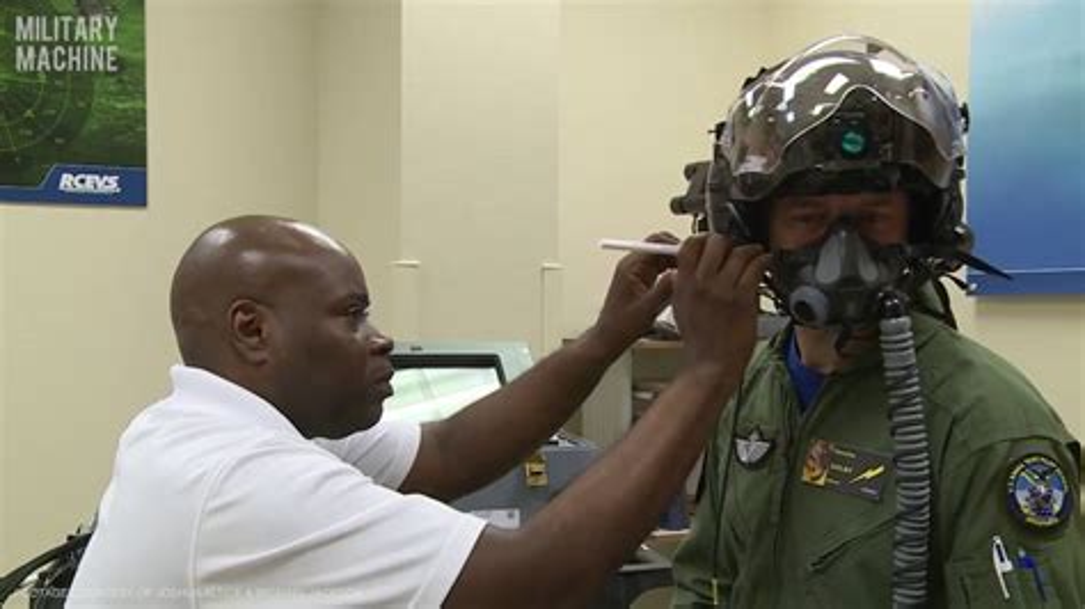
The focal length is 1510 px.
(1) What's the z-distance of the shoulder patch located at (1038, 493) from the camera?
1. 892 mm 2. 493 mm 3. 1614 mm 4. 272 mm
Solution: 3
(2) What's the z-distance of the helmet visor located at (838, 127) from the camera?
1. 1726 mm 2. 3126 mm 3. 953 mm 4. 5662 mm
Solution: 1
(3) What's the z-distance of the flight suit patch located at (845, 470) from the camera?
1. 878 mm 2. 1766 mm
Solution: 2
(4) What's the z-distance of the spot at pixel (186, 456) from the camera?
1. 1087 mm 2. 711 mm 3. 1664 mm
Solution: 3
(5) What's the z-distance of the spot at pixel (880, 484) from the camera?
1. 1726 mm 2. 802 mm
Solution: 1
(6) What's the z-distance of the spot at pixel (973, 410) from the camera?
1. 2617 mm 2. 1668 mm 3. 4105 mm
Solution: 2
